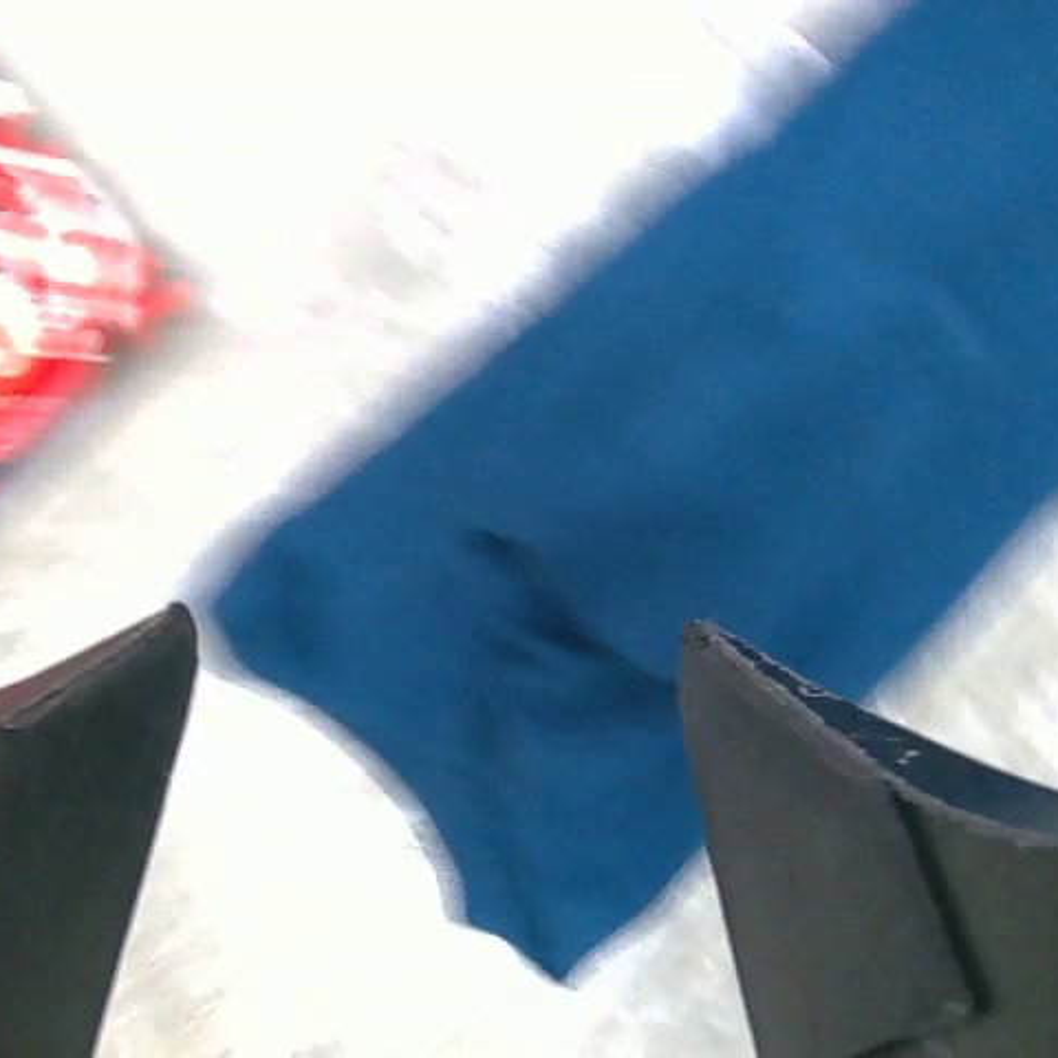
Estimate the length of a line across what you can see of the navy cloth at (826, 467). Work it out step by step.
Physical size ≈ 17.5 cm
Edge pixels: (631, 245), (948, 605)
Size in the image = √((948 − 631)² + (605 − 245)²) = 480 px
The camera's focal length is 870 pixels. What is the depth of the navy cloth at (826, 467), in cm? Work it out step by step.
Depth = focal length × physical size ÷ size in the image = 870 × 17.5 ÷ 480 = 31.7 cm
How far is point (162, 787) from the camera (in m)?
0.14
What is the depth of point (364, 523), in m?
0.32
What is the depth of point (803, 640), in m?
0.30
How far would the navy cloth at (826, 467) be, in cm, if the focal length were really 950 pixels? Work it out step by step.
Depth = focal length × physical size ÷ size in the image = 950 × 17.5 ÷ 480 = 34.6 cm
